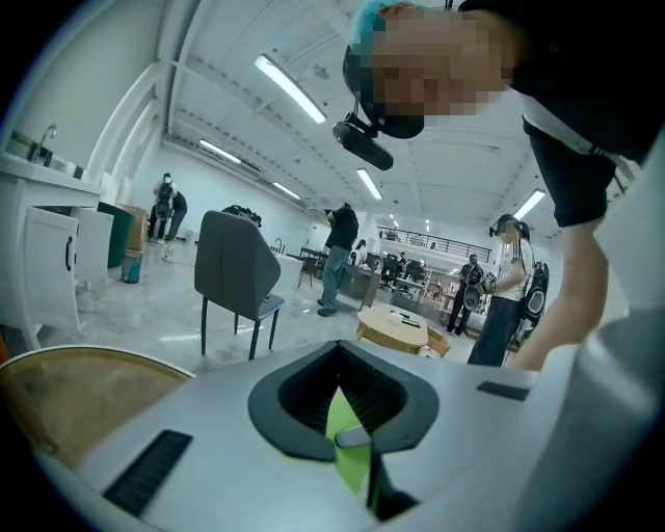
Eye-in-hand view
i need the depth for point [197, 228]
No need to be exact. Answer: 3.6 meters
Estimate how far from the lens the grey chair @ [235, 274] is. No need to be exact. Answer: 0.6 meters
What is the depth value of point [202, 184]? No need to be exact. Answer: 3.3 meters
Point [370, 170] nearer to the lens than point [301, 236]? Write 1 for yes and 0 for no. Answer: 1
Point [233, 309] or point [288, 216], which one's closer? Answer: point [233, 309]
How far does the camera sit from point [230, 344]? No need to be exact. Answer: 0.9 meters
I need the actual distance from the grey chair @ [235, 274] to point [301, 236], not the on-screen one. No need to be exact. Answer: 4.6 meters
